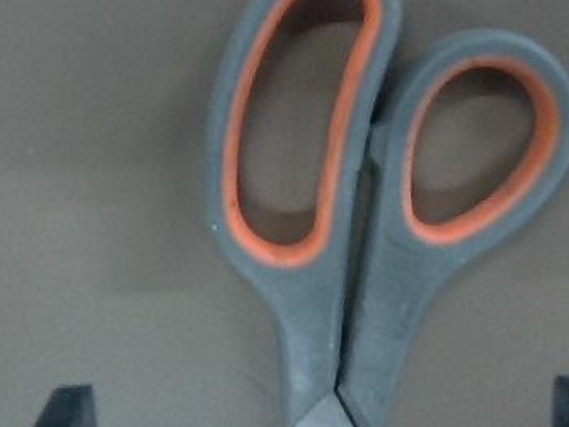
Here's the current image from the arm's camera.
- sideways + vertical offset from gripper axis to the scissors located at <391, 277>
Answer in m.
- Move the gripper 0.016 m right and 0.025 m up.
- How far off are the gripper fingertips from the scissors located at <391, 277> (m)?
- Something like 0.031 m.
